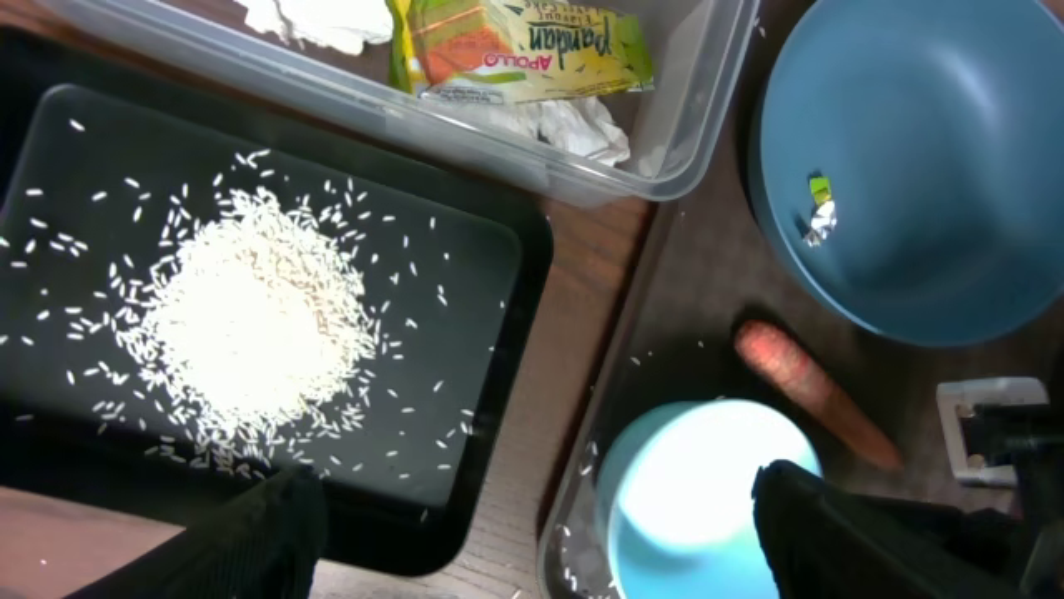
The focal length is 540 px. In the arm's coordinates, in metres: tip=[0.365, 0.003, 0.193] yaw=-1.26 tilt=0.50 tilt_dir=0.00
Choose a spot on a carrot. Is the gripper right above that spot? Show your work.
Carrot: at (770, 351)
Going straight down, the gripper lands at: (474, 370)
Offset right in the picture ≈ 0.157 m
Offset up in the picture ≈ 0.011 m
Picture right, in the arm's axes = (cos(yaw), sin(yaw)) = (cos(-1.26), sin(-1.26)) = (0.306, -0.952)
Picture up, in the arm's axes = (-sin(yaw), cos(yaw)) = (0.952, 0.306)
Move = offset right × picture right + offset up × picture up = 0.157 × (0.306, -0.952) + 0.011 × (0.952, 0.306) = (0.059, -0.146) m
Target = tip + move = (0.365, 0.003) + (0.059, -0.146) = (0.424, -0.143) m
Length of the move = √(0.059² + (-0.146)²) = 0.157 m
Lined up (within 0.02 m)? 0.157 ≥ 0.02, so no
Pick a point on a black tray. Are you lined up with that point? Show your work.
Black tray: at (163, 135)
Going straight down, the gripper lands at: (474, 370)
Offset right in the picture ≈ -0.157 m
Offset up in the picture ≈ 0.119 m
Picture right, in the arm's axes = (cos(yaw), sin(yaw)) = (cos(-1.26), sin(-1.26)) = (0.306, -0.952)
Picture up, in the arm's axes = (-sin(yaw), cos(yaw)) = (0.952, 0.306)
Move = offset right × picture right + offset up × picture up = -0.157 × (0.306, -0.952) + 0.119 × (0.952, 0.306) = (0.065, 0.186) m
Target = tip + move = (0.365, 0.003) + (0.065, 0.186) = (0.430, 0.189) m
Length of the move = √(0.065² + 0.186²) = 0.197 m
Lined up (within 0.02 m)? 0.197 ≥ 0.02, so no
